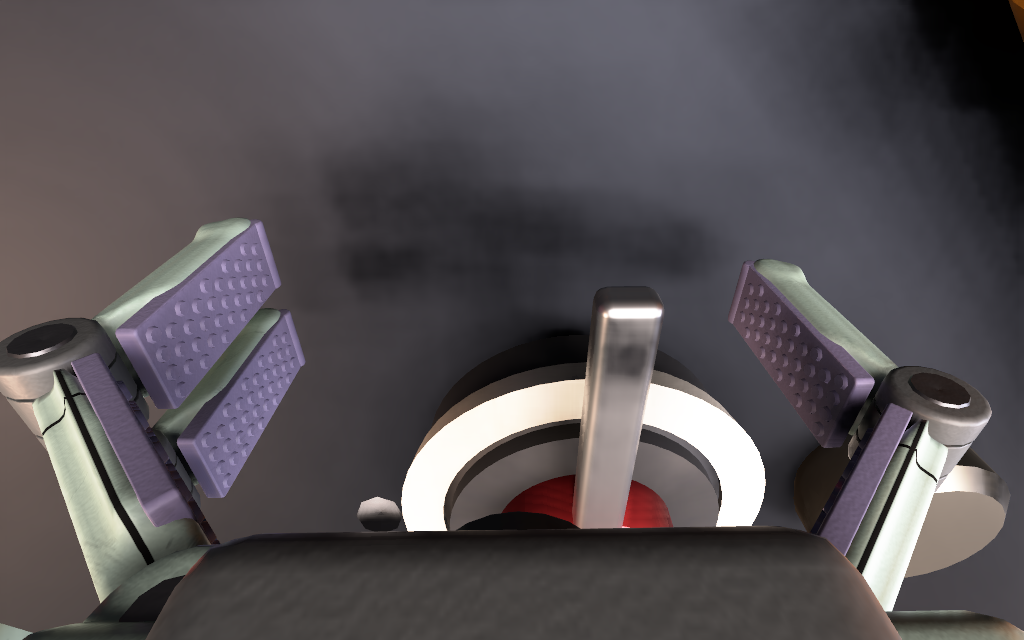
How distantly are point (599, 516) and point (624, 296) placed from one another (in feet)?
0.224

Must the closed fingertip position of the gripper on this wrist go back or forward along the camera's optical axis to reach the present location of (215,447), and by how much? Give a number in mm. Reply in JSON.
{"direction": "back", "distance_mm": 31}

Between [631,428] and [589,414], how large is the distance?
1.1 centimetres

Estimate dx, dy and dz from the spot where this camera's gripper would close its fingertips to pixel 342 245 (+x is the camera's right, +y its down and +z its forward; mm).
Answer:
(-51, -15, 17)

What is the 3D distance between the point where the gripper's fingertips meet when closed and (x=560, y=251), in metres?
0.028

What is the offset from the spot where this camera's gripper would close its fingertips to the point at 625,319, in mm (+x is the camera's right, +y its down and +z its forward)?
(23, 7, -34)

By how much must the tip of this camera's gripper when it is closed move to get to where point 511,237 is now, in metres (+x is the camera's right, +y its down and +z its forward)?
(0.000, -0.018, 0.016)

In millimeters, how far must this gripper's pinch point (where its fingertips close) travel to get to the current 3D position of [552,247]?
27

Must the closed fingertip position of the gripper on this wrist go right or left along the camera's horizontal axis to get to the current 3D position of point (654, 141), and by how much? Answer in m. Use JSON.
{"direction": "right", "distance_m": 0.039}

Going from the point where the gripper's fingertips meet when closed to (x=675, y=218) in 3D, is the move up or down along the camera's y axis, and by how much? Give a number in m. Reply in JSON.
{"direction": "up", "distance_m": 0.023}

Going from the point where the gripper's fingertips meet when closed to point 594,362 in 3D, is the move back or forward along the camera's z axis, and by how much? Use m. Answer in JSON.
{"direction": "back", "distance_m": 0.026}

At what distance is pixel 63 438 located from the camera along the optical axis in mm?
66

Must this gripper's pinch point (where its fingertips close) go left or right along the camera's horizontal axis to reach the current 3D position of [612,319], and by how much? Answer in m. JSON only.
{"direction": "right", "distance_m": 0.020}

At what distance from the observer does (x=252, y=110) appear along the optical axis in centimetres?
12.8

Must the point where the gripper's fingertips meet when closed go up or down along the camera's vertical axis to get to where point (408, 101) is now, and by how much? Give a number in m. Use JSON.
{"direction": "up", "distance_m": 0.049}

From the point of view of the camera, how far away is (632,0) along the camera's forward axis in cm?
11.5

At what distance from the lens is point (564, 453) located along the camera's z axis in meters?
0.150

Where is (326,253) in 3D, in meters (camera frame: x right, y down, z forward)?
(-0.057, -0.021, 0.151)

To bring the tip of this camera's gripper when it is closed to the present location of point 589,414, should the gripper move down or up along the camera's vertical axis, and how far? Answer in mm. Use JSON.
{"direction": "down", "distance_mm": 29}
